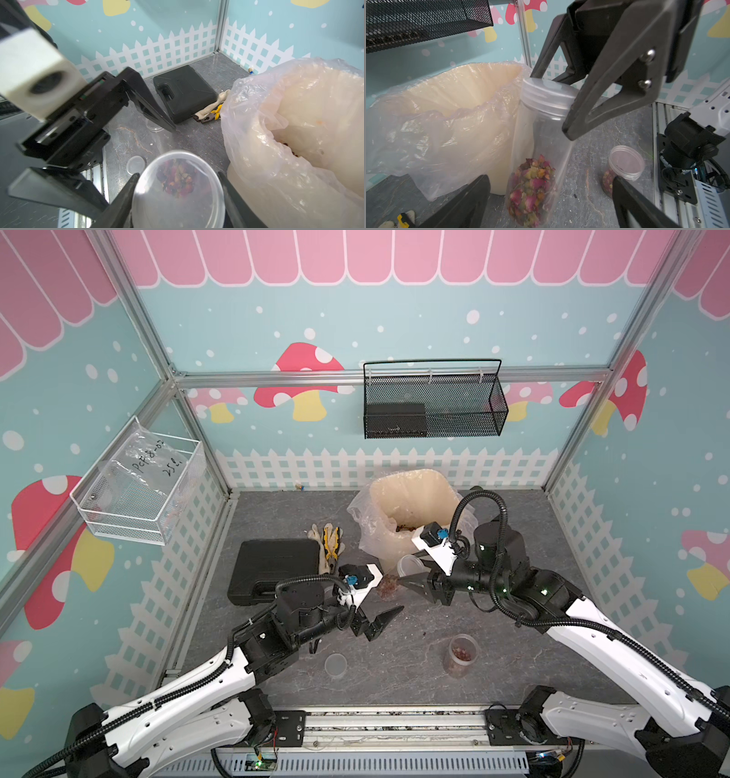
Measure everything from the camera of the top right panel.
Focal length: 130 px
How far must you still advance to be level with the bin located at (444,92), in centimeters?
about 22.2 cm

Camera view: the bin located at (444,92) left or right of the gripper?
left

